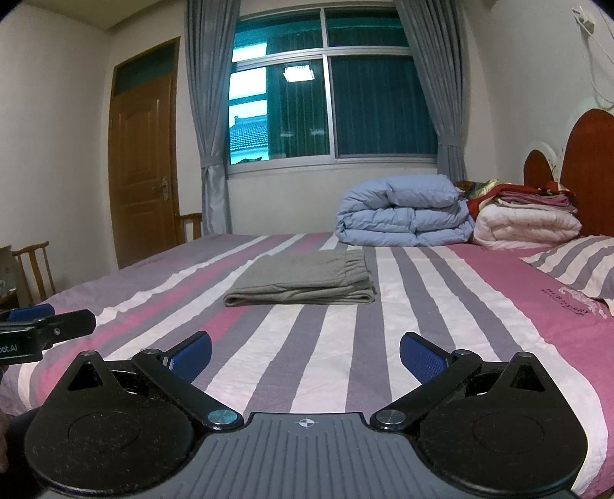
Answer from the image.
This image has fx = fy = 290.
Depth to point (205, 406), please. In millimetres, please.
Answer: Approx. 60 millimetres
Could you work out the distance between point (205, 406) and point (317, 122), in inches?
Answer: Approx. 84 inches
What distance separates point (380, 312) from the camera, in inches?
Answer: Approx. 19 inches
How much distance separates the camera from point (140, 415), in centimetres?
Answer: Approx. 5 centimetres
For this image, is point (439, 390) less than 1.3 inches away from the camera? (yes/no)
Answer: No
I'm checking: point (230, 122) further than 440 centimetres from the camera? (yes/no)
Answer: No
